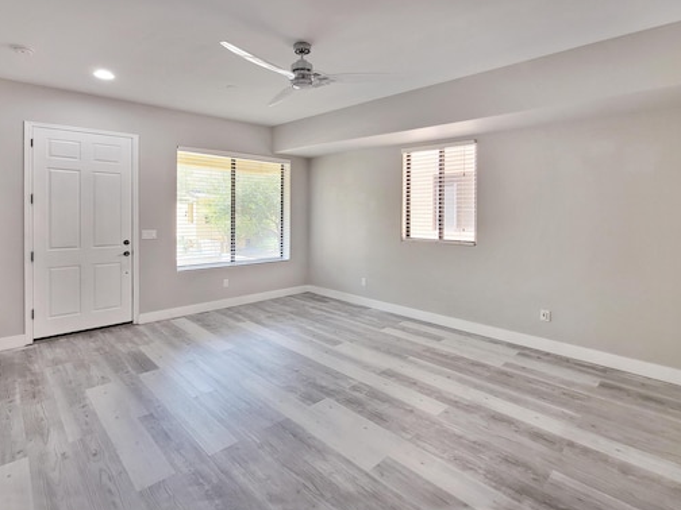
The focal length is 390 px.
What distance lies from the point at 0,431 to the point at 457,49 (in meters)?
4.35

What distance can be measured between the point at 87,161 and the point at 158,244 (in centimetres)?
129

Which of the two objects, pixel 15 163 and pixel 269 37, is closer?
pixel 269 37

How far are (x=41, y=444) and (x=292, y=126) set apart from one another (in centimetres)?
486

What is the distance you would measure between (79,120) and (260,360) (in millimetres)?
3397

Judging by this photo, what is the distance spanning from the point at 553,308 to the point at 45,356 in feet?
16.9

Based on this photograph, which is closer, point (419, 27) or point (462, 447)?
point (462, 447)

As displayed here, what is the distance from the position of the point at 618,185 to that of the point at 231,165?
4.70 m

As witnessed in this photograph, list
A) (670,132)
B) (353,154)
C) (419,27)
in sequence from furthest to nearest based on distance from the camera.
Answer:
(353,154) > (670,132) > (419,27)

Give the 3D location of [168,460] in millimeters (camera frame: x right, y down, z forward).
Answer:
(-999, 1187, 2189)

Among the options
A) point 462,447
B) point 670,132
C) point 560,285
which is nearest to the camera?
point 462,447

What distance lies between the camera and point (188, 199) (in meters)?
5.33

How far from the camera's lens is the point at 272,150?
6228 millimetres

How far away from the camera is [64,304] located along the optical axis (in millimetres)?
4239

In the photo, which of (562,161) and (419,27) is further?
(562,161)

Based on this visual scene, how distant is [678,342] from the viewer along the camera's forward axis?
3.55m

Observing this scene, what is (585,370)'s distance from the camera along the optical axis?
12.3 feet

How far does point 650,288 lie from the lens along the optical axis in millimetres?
3676

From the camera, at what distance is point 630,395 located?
325 cm

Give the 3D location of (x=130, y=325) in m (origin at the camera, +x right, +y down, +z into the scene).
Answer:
(-2.65, 0.89, 4.72)

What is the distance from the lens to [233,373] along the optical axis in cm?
343

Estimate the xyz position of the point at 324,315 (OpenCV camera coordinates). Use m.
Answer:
(-0.23, 0.84, 5.43)

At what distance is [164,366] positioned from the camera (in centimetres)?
354
